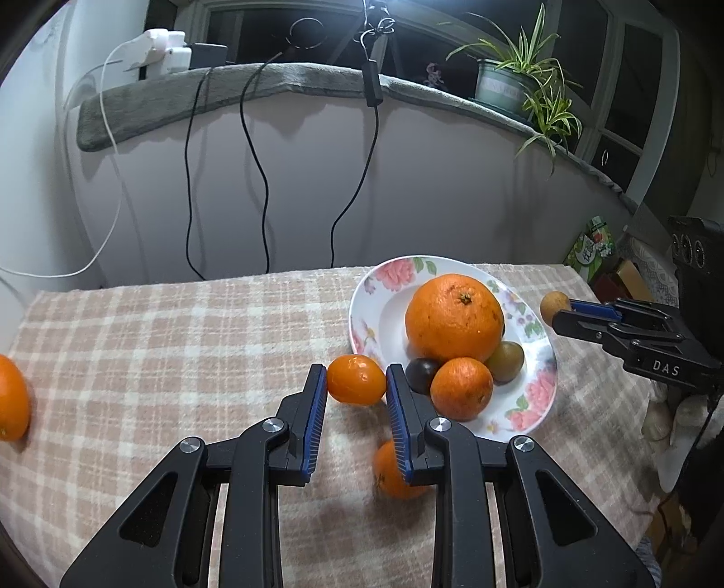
Please give distance of the checked cloth at (182, 339) from the greenish fruit at (506, 360). In cm, please. 25 cm.
checking depth order, the greenish fruit at (506, 360) or the potted plant at (506, 85) nearer the camera? The greenish fruit.
What distance is the flowered plate at (390, 270) from the camera at (cm)? 23 cm.
What distance is there between the small mandarin at (354, 383) and the potted plant at (506, 85) (cm)? 58 cm.
please estimate depth for the checked cloth at (182, 339)
In cm, please. 18 cm.
How far off is the spot at pixel (439, 197) from whoever took this picture (cm)? 45 cm.
I'd like the distance from the camera to the dark plum at (421, 374). In cm, please. 17 cm.
